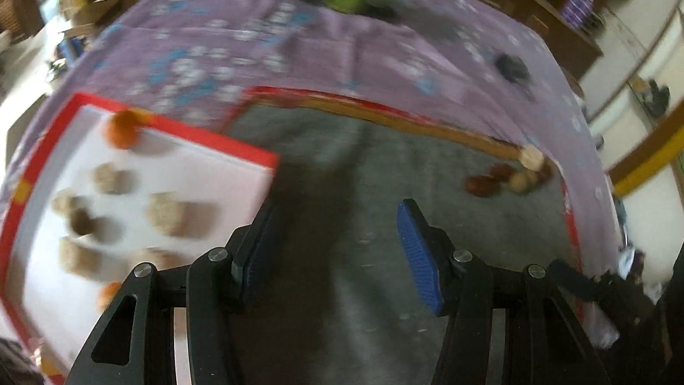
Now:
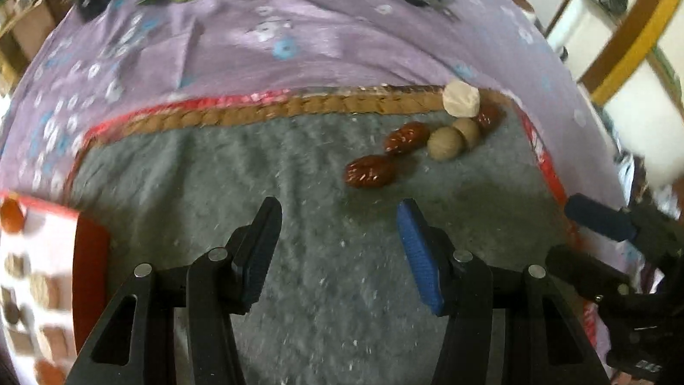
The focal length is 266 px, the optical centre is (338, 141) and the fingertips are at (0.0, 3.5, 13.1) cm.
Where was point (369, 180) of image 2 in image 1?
[476, 191]
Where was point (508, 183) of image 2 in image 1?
[547, 220]
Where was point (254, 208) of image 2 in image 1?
[409, 190]
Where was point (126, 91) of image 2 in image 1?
[293, 68]
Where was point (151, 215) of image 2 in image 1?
[330, 175]
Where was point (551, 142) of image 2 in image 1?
[575, 204]
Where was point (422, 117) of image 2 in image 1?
[507, 162]
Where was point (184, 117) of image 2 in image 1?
[363, 111]
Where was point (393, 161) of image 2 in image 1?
[489, 184]
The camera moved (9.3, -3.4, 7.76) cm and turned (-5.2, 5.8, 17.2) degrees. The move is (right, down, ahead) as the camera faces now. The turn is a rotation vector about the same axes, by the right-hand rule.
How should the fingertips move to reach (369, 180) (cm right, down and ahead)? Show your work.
In image 1: (476, 191)
Lens distortion: too large to triangulate
Estimated depth: about 15.2 cm
Right of the camera = (x - centre x) * depth / focal length = (369 - 338) * 15.2 / 266 = 1.8 cm
Down from the camera = (y - centre y) * depth / focal length = (180 - 141) * 15.2 / 266 = 2.2 cm
Offset = (right, down, depth) - fingertips = (1.8, 2.2, 15.2) - (0.0, 3.5, 13.1) = (1.8, -1.3, 2.1) cm
Is that point where the fingertips would close? no
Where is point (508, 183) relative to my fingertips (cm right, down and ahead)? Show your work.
In image 1: (547, 220)
Lens distortion: significant, but it mostly cancels in the depth
Without the rotation = (547, 220) rotated by (5.2, -5.8, -17.2) degrees = (514, 134)
Shift in y = 134 - 183 = -49 px
Pixels from centre = 134 - 141 = -7 px
Depth = (focal length * move down - pixels from centre * move ahead) / shift = (266 * (-3.4) - (-7) * 7.76) / (-49) = (-904.4 - (-54.32)) / (-49) = -850.08 / (-49) = 17.3 cm
Right of the camera: about 13.2 cm
Down from the camera: about 3.2 cm
Offset = (right, down, depth) - fingertips = (13.2, 3.2, 17.3) - (0.0, 3.5, 13.1) = (13.2, -0.3, 4.2) cm
Is that point where the fingertips would close? no
